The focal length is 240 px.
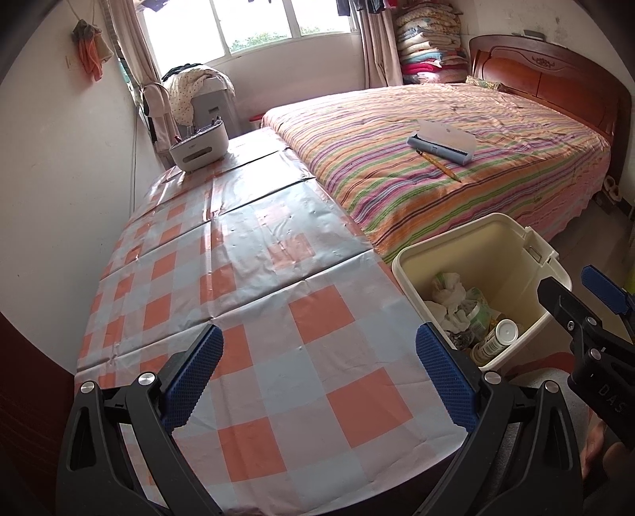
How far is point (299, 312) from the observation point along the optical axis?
0.26 m

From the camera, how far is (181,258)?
383 millimetres

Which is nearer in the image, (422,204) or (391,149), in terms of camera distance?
(422,204)

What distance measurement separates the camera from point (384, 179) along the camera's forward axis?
1.343 ft

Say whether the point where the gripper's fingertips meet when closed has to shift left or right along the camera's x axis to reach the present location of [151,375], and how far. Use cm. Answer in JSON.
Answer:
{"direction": "left", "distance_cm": 5.9}

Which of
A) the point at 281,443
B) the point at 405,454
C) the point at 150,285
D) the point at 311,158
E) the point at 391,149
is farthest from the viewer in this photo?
the point at 311,158

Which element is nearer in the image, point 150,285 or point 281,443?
point 281,443

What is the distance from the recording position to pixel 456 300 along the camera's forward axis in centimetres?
28.4

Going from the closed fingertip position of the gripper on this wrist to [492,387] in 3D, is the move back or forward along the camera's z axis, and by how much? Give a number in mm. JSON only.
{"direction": "back", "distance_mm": 73}

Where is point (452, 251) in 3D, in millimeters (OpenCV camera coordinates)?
(179, -13, 291)

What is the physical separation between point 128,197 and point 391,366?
4.099ft

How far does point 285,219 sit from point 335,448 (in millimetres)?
328

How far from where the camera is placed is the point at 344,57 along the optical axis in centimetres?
204.0

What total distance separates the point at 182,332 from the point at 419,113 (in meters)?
0.92

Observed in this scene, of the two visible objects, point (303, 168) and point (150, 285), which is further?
point (303, 168)

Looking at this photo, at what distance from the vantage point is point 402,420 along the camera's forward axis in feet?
0.52

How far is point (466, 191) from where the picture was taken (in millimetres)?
357

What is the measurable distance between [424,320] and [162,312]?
34.3 centimetres

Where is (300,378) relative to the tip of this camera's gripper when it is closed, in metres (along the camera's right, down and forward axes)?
(-0.016, 0.073, 0.077)

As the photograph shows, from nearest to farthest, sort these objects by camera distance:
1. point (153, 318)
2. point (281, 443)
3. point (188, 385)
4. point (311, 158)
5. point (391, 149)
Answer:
point (188, 385) → point (281, 443) → point (153, 318) → point (391, 149) → point (311, 158)

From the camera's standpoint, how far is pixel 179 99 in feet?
4.58

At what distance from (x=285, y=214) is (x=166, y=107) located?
1.52 metres

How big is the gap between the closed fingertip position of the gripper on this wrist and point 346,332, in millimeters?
110

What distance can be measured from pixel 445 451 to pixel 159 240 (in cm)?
58.8

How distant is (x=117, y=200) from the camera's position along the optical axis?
30.83 inches

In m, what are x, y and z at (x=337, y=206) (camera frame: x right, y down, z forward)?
(0.031, -0.088, 0.385)

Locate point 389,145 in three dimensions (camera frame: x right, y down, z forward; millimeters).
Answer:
(164, -269, 506)
